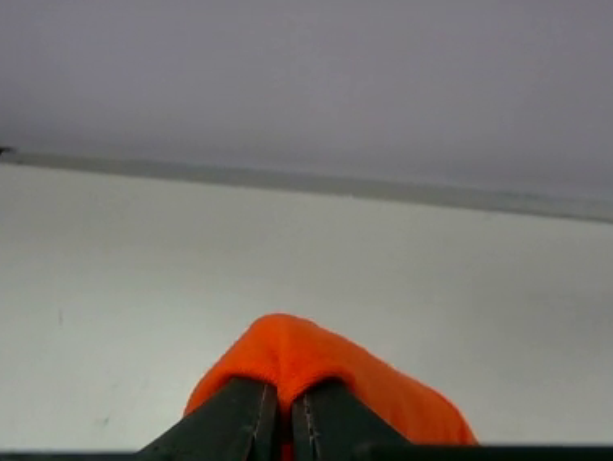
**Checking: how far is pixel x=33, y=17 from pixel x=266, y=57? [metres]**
Estimated: 0.237 metres.

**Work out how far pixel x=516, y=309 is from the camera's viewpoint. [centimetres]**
Close to 58.6 centimetres.

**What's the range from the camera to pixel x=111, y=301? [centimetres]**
It's 65.7 centimetres away.

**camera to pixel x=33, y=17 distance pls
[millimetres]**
Maybe 626 millimetres.

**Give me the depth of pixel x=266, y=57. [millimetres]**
605 millimetres.

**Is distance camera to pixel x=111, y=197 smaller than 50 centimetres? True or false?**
false

